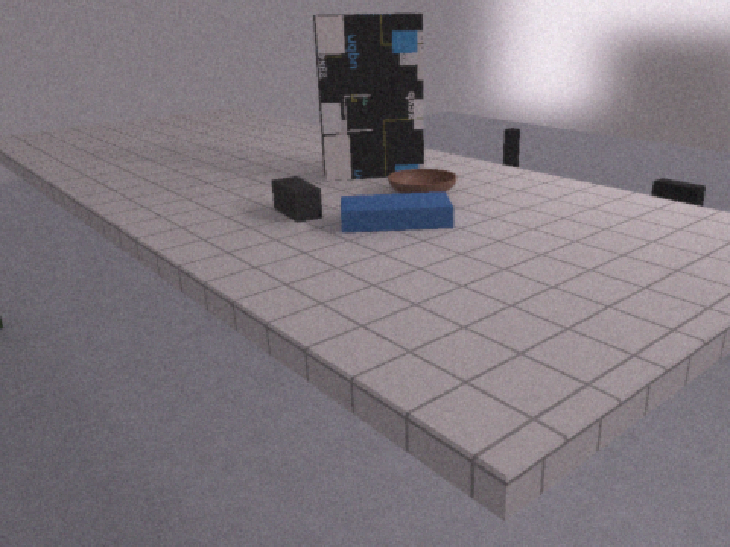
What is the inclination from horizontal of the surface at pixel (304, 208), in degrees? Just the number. 90
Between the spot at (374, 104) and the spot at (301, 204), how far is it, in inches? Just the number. 9
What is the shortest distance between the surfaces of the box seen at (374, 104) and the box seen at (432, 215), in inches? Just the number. 7
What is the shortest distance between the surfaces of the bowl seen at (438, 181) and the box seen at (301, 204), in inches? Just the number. 4
